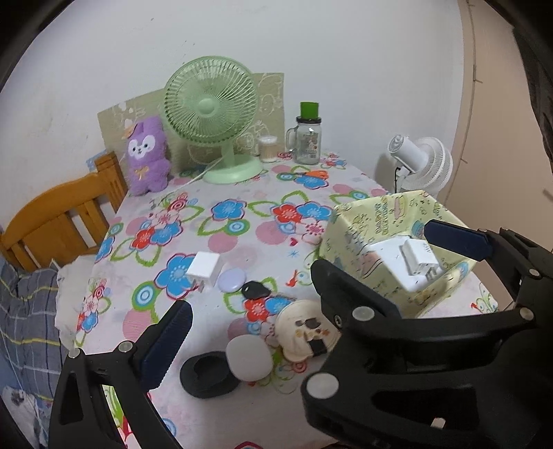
Width across the lilac disc, please. Answer in m. Round it. Answer: 0.05
I'm trying to tell which is farther from the camera, the cream round case or the lilac disc. Answer: lilac disc
Identify whichever of the white charger cube and the white round puck lies farther from the camera. Answer: white charger cube
